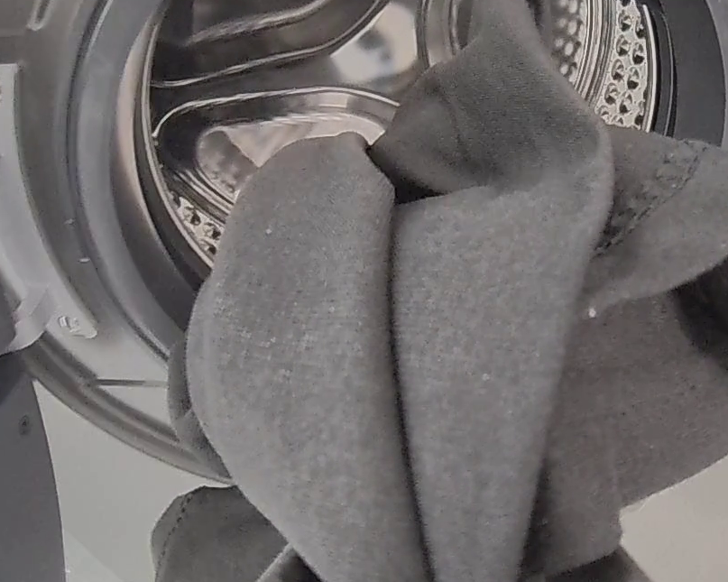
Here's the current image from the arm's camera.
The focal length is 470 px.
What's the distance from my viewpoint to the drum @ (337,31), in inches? 15.2 in
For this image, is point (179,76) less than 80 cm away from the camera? Yes
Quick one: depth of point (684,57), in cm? 17.6 cm
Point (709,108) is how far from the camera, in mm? 178 mm
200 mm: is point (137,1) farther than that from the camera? No
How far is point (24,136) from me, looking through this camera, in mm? 155 mm
